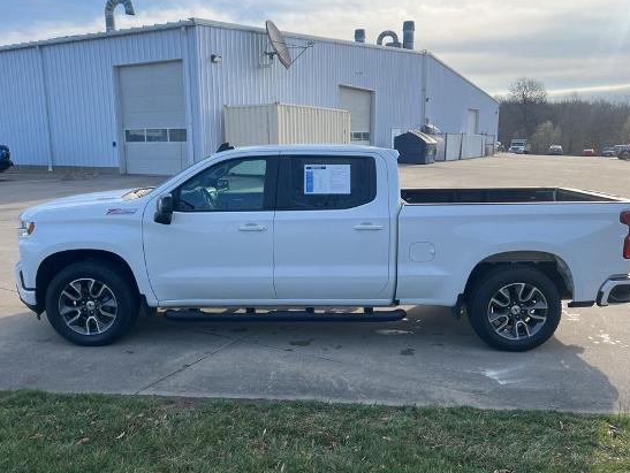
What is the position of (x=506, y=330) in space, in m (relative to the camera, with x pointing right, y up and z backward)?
(1.78, -0.88, -5.36)

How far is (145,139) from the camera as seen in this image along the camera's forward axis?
24.4 meters

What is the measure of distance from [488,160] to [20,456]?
4710cm

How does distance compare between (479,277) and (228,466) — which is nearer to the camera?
(228,466)

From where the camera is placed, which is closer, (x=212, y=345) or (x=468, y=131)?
(x=212, y=345)

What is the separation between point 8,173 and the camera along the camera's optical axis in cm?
2818

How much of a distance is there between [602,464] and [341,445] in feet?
5.01

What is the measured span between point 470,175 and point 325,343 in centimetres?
2491

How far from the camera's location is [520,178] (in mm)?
27479

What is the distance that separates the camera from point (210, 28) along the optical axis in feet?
73.3

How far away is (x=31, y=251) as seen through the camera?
532 cm

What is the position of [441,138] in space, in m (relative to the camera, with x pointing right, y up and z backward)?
(9.40, 7.26, -42.84)

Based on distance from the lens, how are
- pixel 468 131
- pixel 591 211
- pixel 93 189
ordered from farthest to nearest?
pixel 468 131
pixel 93 189
pixel 591 211

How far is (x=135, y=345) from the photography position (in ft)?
18.1

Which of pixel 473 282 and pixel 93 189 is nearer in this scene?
pixel 473 282

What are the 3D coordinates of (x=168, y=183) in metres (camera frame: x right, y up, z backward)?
(-1.36, 0.49, -5.35)

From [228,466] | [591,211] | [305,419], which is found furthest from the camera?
[591,211]

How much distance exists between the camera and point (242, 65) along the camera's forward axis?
24062 mm

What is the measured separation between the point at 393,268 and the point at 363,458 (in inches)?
84.2

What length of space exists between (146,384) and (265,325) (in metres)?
1.78

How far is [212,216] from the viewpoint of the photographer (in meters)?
5.24

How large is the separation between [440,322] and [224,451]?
340 centimetres

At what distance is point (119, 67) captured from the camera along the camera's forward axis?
24.4 metres
